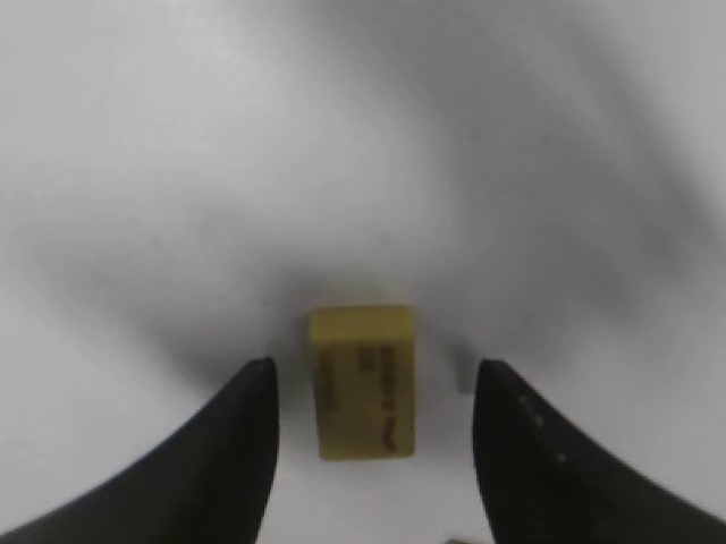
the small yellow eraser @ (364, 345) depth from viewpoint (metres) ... 0.113
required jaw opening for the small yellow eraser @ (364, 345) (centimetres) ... 2.1
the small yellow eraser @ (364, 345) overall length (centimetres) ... 3.4
